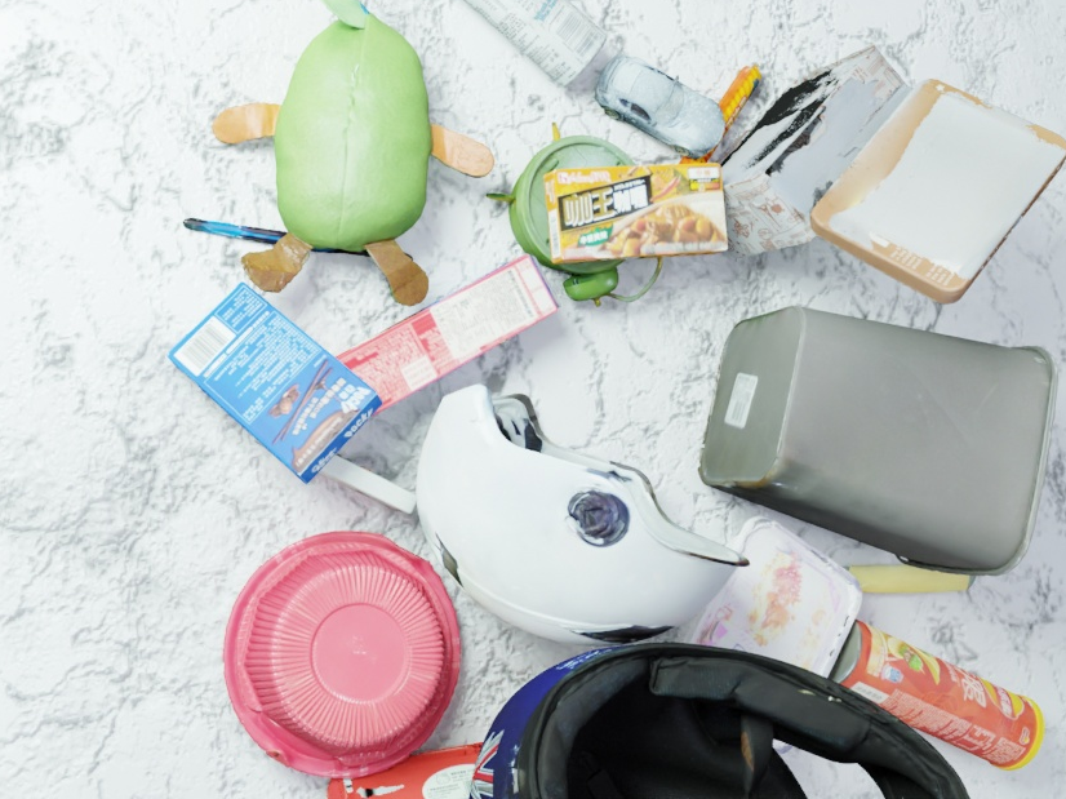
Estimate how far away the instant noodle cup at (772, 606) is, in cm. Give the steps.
Edges: (733, 543), (859, 612)
True span across the view ≈ 12.6 cm
Apparent span = sqrt((859 - 733)^2 + (612 - 543)^2) = 144 px
Focal length ≈ 1180 px
Depth = focal length * true span / apparent span = 1180 * 12.6 / 144 = 103.2 cm
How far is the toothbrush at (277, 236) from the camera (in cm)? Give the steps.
Edges: (183, 224), (366, 252)
True span across the view ≈ 15.1 cm
Apparent span = sqrt((366 - 183)^2 + (252 - 224)^2) = 185 px
Depth = focal length * true span / apparent span = 1180 * 15.1 / 185 = 96.3 cm
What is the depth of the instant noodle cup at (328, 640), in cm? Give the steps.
Edges: (342, 532), (342, 778)
True span across the view ≈ 19.1 cm
Apparent span = 778 - 532 = 246 px
Depth = focal length * true span / apparent span = 1180 * 19.1 / 246 = 91.6 cm
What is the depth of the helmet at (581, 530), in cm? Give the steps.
Edges: (427, 431), (703, 612)
True span across the view ≈ 25.1 cm
Apparent span = sqrt((703 - 427)^2 + (612 - 431)^2) = 330 px
Depth = focal length * true span / apparent span = 1180 * 25.1 / 330 = 89.8 cm
